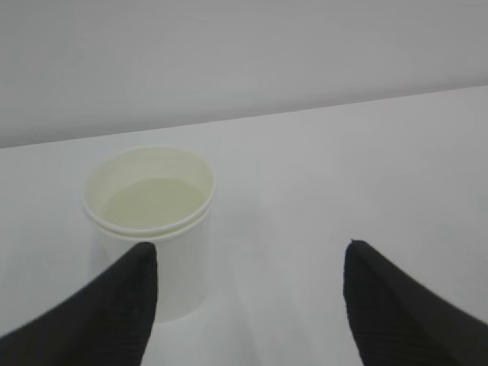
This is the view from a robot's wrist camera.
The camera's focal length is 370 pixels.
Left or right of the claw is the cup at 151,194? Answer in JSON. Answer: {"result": "left"}
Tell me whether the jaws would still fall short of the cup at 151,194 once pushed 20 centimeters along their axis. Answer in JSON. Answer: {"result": false}
